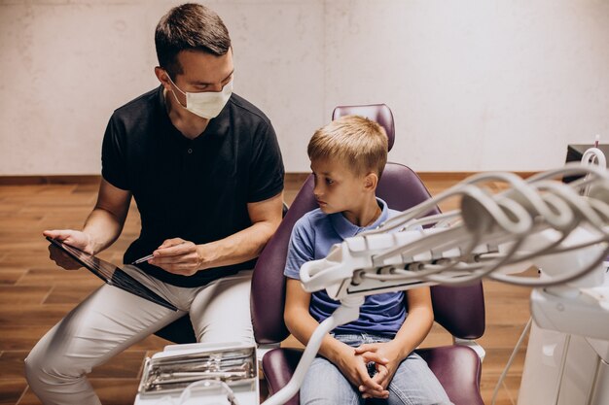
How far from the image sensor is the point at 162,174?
5.49 feet

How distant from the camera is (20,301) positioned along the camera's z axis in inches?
104

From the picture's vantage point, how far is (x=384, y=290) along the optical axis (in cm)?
80

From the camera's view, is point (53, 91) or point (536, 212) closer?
point (536, 212)

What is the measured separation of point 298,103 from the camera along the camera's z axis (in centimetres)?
394

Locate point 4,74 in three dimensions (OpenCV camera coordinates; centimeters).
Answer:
(-192, -82, 386)

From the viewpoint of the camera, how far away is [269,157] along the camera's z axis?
171cm

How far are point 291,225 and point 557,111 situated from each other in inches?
120

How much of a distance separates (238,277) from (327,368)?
18.7 inches

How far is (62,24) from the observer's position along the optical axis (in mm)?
3758

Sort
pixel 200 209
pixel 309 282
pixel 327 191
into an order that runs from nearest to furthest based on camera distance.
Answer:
pixel 309 282 → pixel 327 191 → pixel 200 209

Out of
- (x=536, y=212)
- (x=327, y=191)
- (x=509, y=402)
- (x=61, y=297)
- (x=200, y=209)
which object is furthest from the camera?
(x=61, y=297)

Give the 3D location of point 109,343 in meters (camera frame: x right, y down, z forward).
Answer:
(-0.51, 0.37, 1.59)

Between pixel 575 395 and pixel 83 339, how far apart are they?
3.98 feet

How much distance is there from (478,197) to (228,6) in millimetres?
3427

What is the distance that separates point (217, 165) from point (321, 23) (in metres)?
2.36

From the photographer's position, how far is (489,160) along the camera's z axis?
4.11 meters

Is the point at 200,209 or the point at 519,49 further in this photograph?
the point at 519,49

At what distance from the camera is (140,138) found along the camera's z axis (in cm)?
167

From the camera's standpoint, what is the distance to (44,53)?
3.82 m

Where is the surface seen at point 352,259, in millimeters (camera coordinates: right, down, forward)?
(61, 73, 765)

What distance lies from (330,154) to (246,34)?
8.54 ft

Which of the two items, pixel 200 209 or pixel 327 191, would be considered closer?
pixel 327 191
